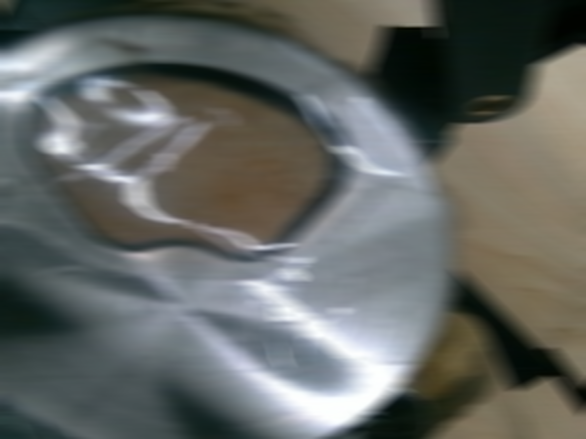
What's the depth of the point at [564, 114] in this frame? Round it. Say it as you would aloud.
twenty-one centimetres
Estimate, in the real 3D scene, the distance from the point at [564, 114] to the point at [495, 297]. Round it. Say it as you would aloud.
twelve centimetres
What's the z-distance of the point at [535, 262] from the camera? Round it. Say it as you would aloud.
twenty-six centimetres
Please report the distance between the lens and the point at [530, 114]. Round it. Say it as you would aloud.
twenty-one centimetres
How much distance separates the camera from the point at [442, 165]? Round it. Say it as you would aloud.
twenty-three centimetres
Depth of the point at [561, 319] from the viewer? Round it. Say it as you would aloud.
twenty-nine centimetres
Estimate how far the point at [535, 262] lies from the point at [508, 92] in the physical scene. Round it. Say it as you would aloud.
twenty-three centimetres
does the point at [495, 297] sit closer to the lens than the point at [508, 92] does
no
